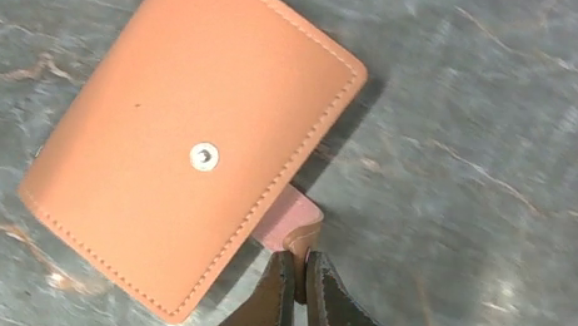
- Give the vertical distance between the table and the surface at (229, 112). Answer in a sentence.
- Its height is 1.8 cm.
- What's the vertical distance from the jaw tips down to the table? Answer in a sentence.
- The drop is 3.1 cm.
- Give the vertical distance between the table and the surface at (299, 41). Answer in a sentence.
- Its height is 1.5 cm.
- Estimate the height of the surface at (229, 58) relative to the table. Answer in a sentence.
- Its height is 1.8 cm.
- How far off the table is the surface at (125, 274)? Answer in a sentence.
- It's 1.7 cm up.
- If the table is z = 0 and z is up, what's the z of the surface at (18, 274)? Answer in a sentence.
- Its height is 0.0 cm.
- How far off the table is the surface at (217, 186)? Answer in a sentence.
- It's 1.7 cm up.
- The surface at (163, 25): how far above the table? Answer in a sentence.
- Its height is 1.9 cm.
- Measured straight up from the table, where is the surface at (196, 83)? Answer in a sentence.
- Its height is 1.8 cm.
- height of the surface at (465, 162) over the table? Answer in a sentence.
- It's 0.0 cm up.
